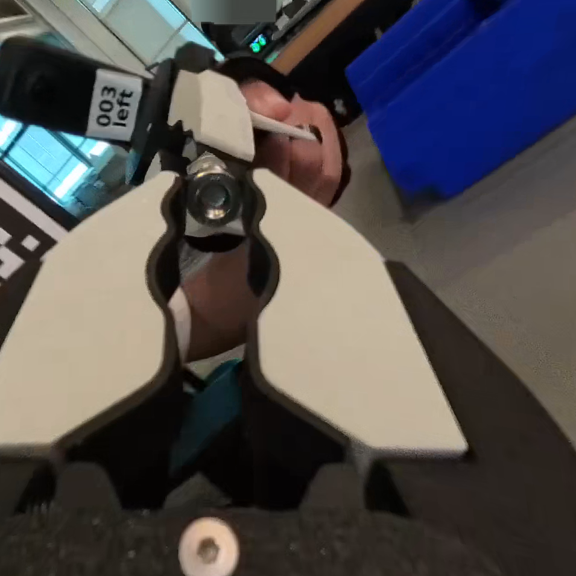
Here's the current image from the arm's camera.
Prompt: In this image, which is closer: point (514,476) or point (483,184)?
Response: point (514,476)

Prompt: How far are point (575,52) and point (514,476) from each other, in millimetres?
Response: 370

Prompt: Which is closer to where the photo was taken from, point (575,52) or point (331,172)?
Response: point (331,172)

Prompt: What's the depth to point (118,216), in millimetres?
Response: 101

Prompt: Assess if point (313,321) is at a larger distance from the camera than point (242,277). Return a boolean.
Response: False

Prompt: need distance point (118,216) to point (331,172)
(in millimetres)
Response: 183

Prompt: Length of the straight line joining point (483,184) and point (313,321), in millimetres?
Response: 362

